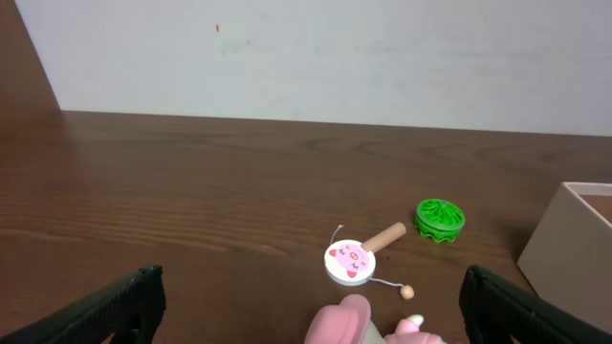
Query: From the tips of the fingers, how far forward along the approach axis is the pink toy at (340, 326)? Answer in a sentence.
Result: Along the tool axis, the pink toy at (340, 326) sits beyond the tool tip by 66 mm.
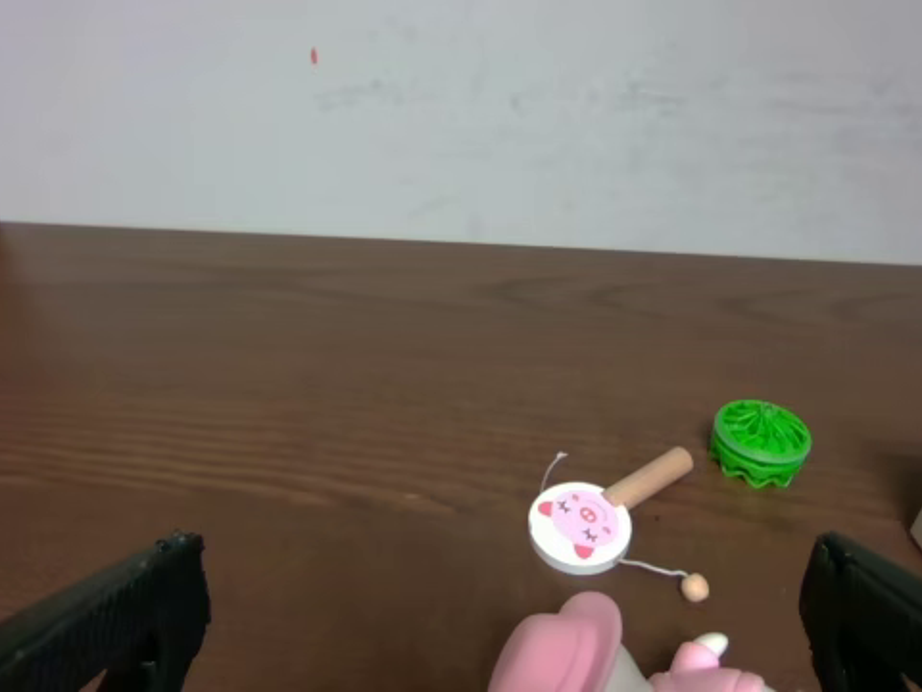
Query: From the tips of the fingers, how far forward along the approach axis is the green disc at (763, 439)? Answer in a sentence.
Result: Along the tool axis, the green disc at (763, 439) sits beyond the tool tip by 213 mm.
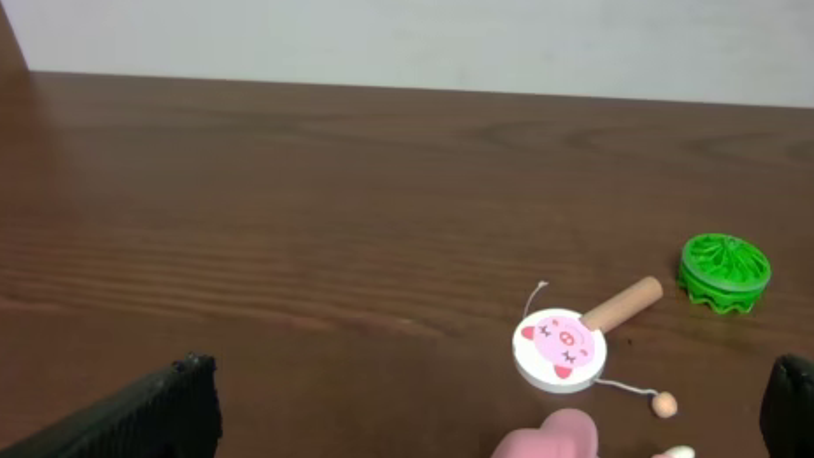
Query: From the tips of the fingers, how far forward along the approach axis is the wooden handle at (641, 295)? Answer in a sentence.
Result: Along the tool axis, the wooden handle at (641, 295) sits beyond the tool tip by 202 mm.
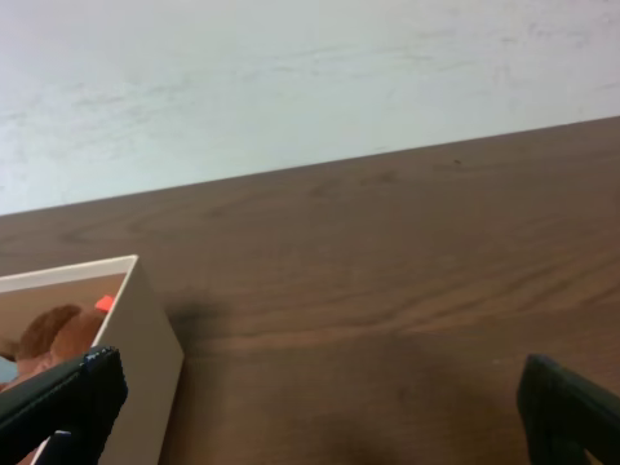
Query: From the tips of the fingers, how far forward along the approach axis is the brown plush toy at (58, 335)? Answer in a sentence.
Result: Along the tool axis, the brown plush toy at (58, 335) sits beyond the tool tip by 124 mm.
